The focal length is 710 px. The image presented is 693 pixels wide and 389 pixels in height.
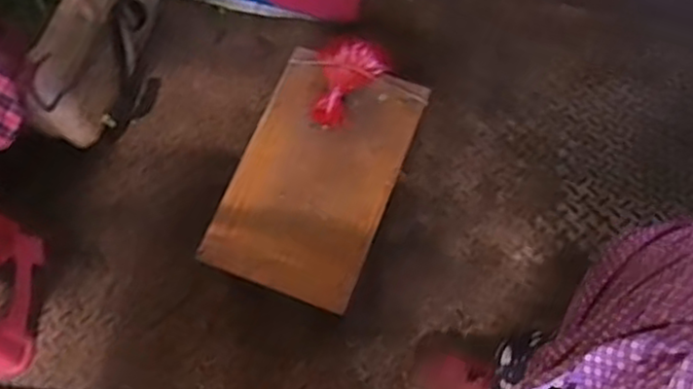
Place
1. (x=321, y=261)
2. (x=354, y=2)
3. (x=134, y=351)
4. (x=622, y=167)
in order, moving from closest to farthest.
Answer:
(x=321, y=261)
(x=134, y=351)
(x=622, y=167)
(x=354, y=2)

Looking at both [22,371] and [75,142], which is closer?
[22,371]

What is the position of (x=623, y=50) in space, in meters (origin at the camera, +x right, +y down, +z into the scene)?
(0.646, -0.337, 1.648)

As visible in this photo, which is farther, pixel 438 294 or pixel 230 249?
pixel 438 294

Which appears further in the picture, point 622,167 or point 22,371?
point 622,167

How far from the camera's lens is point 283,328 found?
1.417 meters

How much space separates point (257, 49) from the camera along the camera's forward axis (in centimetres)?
166.0

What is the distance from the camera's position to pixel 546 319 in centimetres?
135.9

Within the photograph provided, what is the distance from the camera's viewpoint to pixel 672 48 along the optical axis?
65.04 inches

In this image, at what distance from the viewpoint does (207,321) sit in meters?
1.425

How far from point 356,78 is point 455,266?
0.426 m

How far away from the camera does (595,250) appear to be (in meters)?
1.413

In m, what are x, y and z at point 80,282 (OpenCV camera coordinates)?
(-0.531, 0.176, 1.409)

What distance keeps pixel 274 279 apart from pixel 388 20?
0.789 m

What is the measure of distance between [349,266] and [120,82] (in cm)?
66.0

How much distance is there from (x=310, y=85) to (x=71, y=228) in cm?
57.2

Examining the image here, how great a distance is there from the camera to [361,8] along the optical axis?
5.657 ft

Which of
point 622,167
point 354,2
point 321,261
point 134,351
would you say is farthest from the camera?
point 354,2

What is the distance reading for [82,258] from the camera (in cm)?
142.6

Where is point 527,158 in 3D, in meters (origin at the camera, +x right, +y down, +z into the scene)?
(0.391, -0.079, 1.533)

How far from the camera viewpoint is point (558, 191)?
149.9 cm

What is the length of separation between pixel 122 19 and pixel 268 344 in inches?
27.85

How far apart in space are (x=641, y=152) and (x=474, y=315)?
54.1 cm
